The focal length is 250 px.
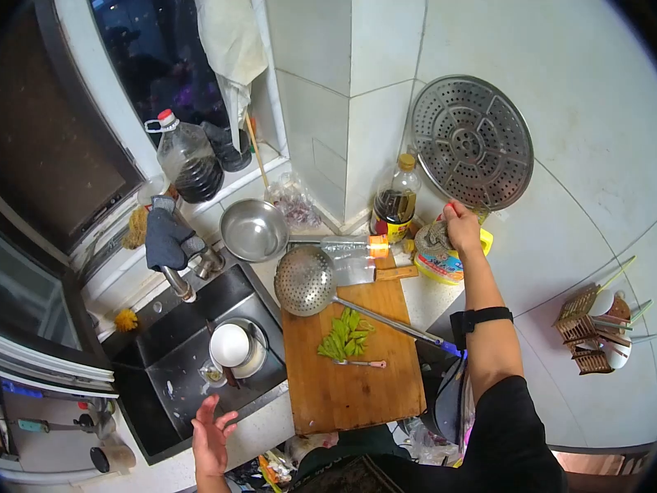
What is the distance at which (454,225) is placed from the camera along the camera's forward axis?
0.41m

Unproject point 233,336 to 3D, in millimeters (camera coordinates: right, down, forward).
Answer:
(-267, 251, 639)

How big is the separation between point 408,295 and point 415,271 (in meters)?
0.07

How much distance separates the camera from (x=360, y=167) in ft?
1.84

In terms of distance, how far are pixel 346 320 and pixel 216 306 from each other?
48.2 cm

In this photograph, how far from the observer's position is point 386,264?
662 millimetres

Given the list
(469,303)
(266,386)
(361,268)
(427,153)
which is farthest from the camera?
(266,386)

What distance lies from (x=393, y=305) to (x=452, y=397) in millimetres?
322

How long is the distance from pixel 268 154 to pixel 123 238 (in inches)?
19.37

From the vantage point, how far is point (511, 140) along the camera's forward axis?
1.095 ft

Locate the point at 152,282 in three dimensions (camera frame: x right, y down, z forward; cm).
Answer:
(-53.0, 10.2, 61.8)

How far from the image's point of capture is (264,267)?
69.4 cm

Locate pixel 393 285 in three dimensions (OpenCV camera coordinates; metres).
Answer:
(0.169, 0.101, 0.632)

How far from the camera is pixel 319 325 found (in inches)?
22.96

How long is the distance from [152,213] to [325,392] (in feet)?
1.69

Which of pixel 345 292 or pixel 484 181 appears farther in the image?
pixel 345 292

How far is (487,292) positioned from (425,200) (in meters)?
0.37

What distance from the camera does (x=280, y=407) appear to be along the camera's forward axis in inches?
19.48

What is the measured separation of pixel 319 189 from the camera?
674 millimetres

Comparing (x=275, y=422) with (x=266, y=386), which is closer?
(x=275, y=422)

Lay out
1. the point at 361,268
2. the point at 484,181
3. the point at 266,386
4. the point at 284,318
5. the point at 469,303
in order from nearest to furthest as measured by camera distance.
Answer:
the point at 469,303
the point at 484,181
the point at 284,318
the point at 361,268
the point at 266,386

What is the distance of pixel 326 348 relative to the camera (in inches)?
21.47

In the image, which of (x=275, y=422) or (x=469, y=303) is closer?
(x=469, y=303)
